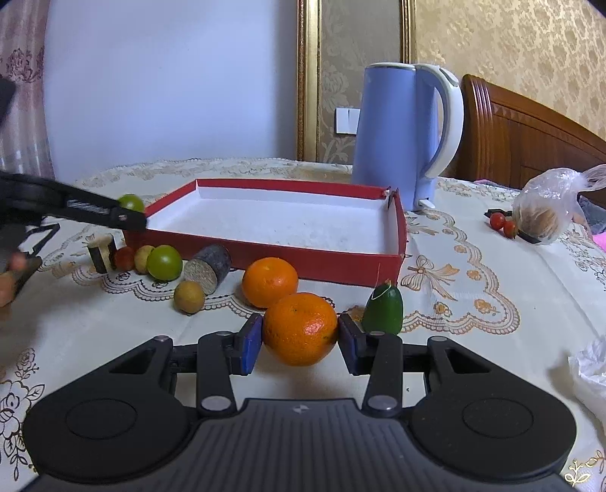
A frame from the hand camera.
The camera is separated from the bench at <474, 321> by 20.7 cm.
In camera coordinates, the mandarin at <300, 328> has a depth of 12.6 cm.
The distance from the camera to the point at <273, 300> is 21.7 cm.
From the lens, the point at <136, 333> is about 19.5 cm away.
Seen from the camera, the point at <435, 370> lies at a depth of 7.0 cm.
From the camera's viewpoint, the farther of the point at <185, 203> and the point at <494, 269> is the point at <185, 203>.
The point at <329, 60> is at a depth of 78.3 cm.
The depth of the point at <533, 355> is 16.3 cm.
